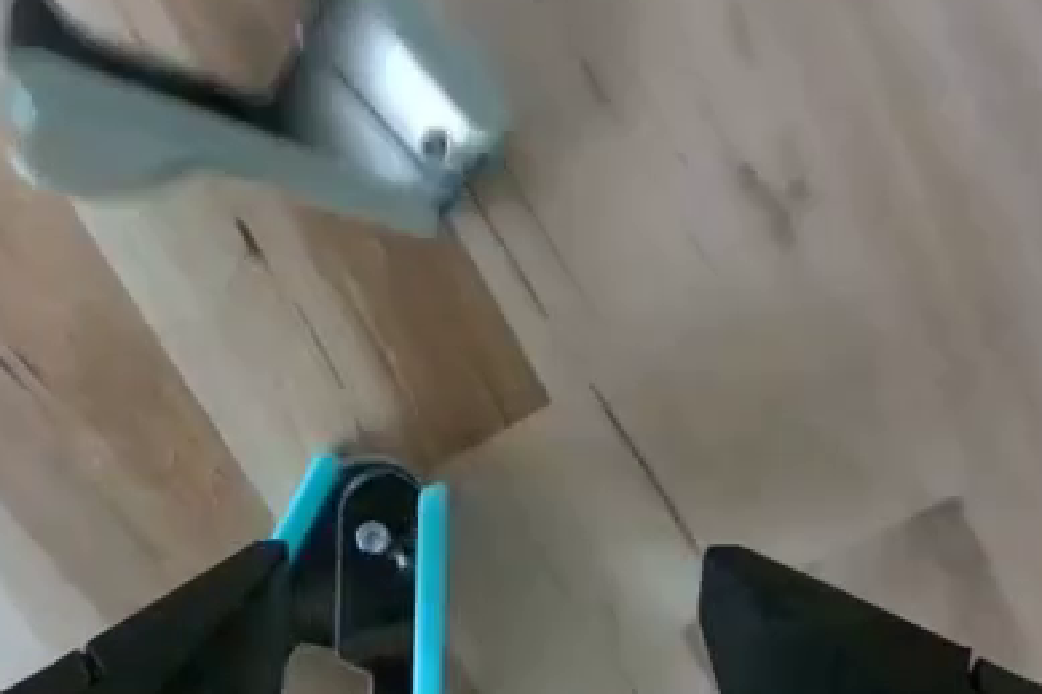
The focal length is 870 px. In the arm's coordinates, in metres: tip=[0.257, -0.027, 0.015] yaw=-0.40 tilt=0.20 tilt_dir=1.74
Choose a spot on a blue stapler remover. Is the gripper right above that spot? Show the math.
Blue stapler remover: at (376, 641)
Spot straight below the gripper: (508, 553)
Gap right in the picture ≈ -0.018 m
Gap up in the picture ≈ -0.010 m
Picture right, in the arm's axes = (cos(yaw), sin(yaw)) = (cos(-0.40), sin(-0.40)) = (0.921, -0.389)
Picture up, in the arm's axes = (-sin(yaw), cos(yaw)) = (0.389, 0.921)
Move = gap right · picture right + gap up · picture up = -0.018 · (0.921, -0.389) + (-0.010) · (0.389, 0.921) = (-0.020, -0.002) m
Goal = tip + move = (0.257, -0.027) + (-0.020, -0.002) = (0.237, -0.029) m
Length of the move = √((-0.020)² + (-0.002)²) = 0.02010 m
Lined up (within 0.02 m)? 0.02010 ≥ 0.02, so no
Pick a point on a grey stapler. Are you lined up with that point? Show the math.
Grey stapler: at (242, 95)
Spot straight below the gripper: (508, 553)
Gap right in the picture ≈ -0.030 m
Gap up in the picture ≈ 0.061 m
Picture right, in the arm's axes = (cos(yaw), sin(yaw)) = (cos(-0.40), sin(-0.40)) = (0.921, -0.389)
Picture up, in the arm's axes = (-sin(yaw), cos(yaw)) = (0.389, 0.921)
Move = gap right · picture right + gap up · picture up = -0.030 · (0.921, -0.389) + 0.061 · (0.389, 0.921) = (-0.004, 0.068) m
Goal = tip + move = (0.257, -0.027) + (-0.004, 0.068) = (0.253, 0.041) m
Length of the move = √((-0.004)² + 0.068²) = 0.068 m
Lined up (within 0.02 m)? 0.068 ≥ 0.02, so no
